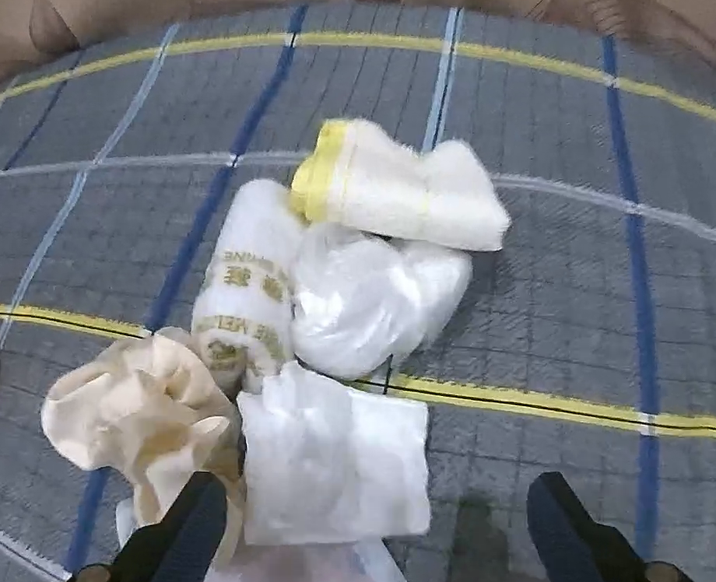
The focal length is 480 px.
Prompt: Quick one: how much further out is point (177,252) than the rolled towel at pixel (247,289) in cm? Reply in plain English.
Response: About 8.5 cm further away.

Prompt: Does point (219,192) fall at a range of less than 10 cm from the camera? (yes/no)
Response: No.

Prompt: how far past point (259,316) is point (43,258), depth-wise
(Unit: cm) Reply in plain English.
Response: The gap is 10.0 cm.

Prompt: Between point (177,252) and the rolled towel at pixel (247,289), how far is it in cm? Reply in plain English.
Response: Close to 10.3 cm.

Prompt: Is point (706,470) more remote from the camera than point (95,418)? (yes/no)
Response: Yes.

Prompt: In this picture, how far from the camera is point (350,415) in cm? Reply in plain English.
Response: About 14.1 cm.

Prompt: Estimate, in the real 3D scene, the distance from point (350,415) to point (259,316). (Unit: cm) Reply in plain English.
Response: Best guess: 4.1 cm.

